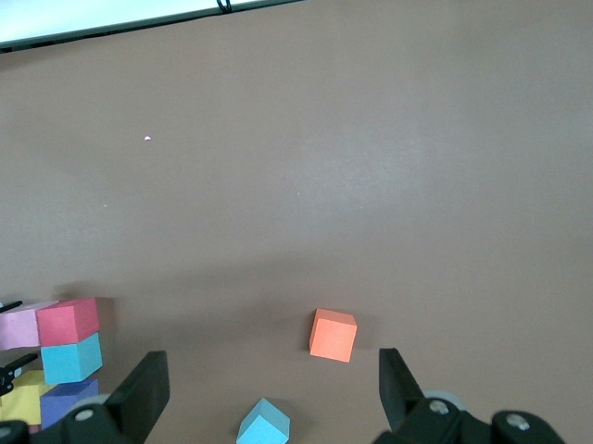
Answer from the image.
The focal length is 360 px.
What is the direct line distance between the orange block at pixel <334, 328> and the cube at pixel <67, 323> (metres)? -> 0.417 m
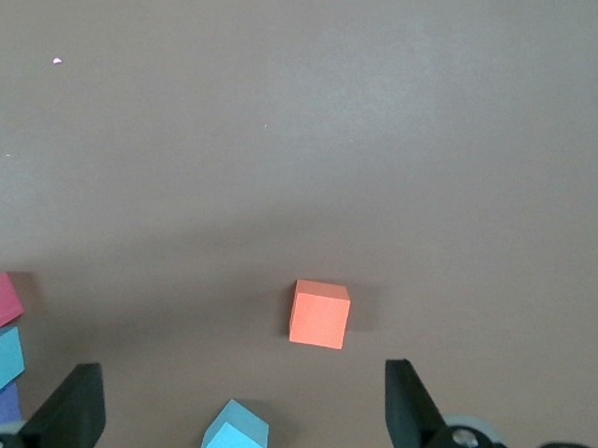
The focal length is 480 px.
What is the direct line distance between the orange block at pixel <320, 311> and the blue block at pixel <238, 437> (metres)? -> 0.183 m
